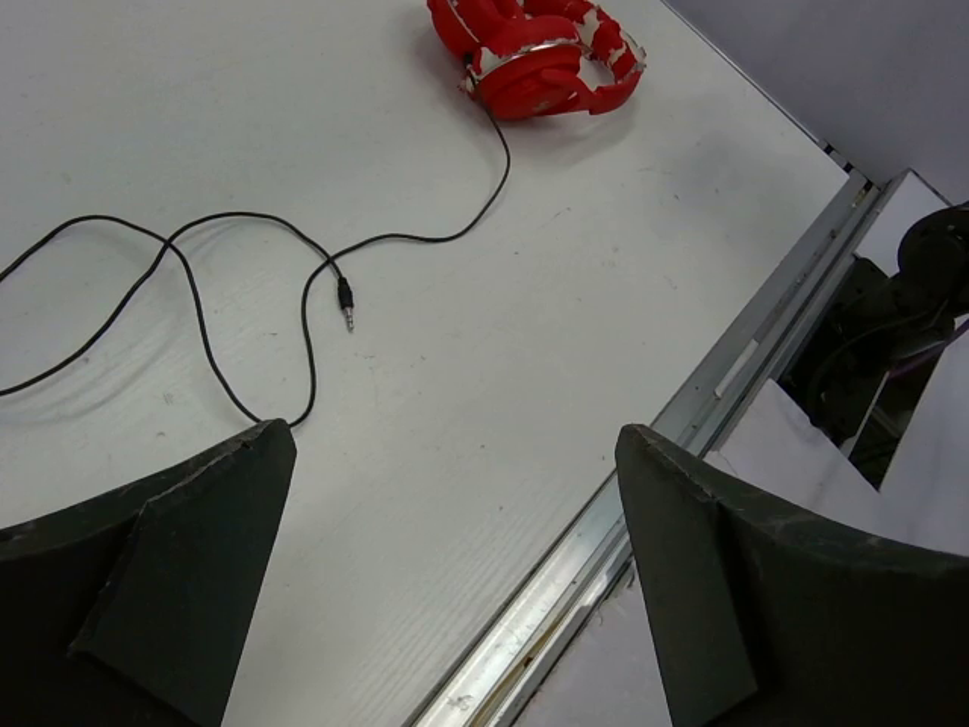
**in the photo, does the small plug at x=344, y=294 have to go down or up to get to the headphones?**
up

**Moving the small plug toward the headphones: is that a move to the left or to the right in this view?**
right

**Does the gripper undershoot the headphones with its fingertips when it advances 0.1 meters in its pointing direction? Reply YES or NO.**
YES

